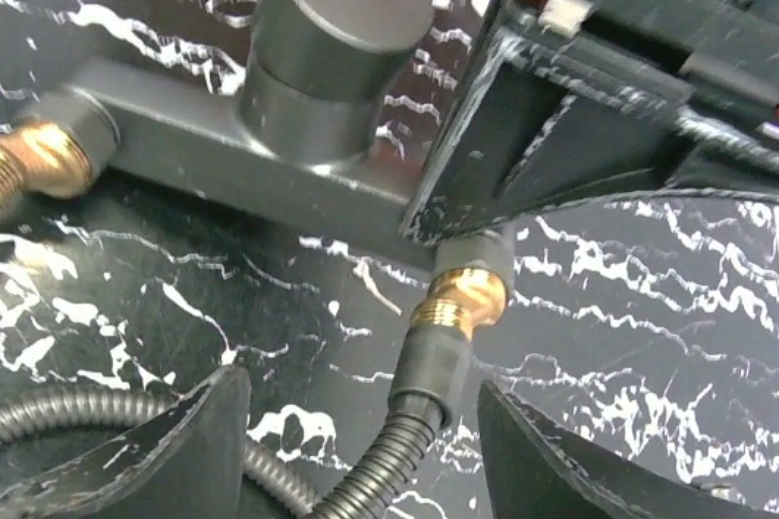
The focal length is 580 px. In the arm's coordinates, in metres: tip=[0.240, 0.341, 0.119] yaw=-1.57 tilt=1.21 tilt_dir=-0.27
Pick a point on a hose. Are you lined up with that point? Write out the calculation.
Hose: pixel (50, 411)
Spot straight below the gripper: (216, 418)
Offset right in the picture: about -0.061 m
Offset up in the picture: about 0.000 m
Picture right, in the arm's axes = (cos(yaw), sin(yaw)) = (cos(-1.57), sin(-1.57)) = (0.001, -1.000)
Picture up, in the arm's axes = (-sin(yaw), cos(yaw)) = (1.000, 0.001)
Move = offset right * picture right + offset up * picture up = -0.061 * (0.001, -1.000) + 0.000 * (1.000, 0.001) = (0.000, 0.061) m
New position = tip + move = (0.240, 0.341) + (0.000, 0.061) = (0.240, 0.402) m
Distance to move = sqrt(0.000^2 + 0.061^2) = 0.061 m
Lined up (within 0.02 m)? 0.061 >= 0.02, so no
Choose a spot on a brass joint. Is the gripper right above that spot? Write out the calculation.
Brass joint: pixel (468, 298)
Spot straight below the gripper: (216, 418)
Offset right in the picture: about 0.042 m
Offset up in the picture: about 0.033 m
Picture right, in the arm's axes = (cos(yaw), sin(yaw)) = (cos(-1.57), sin(-1.57)) = (0.001, -1.000)
Picture up, in the arm's axes = (-sin(yaw), cos(yaw)) = (1.000, 0.001)
Move = offset right * picture right + offset up * picture up = 0.042 * (0.001, -1.000) + 0.033 * (1.000, 0.001) = (0.033, -0.042) m
New position = tip + move = (0.240, 0.341) + (0.033, -0.042) = (0.273, 0.299) m
Distance to move = sqrt(0.033^2 + (-0.042)^2) = 0.053 m
Lined up (within 0.02 m)? 0.053 >= 0.02, so no
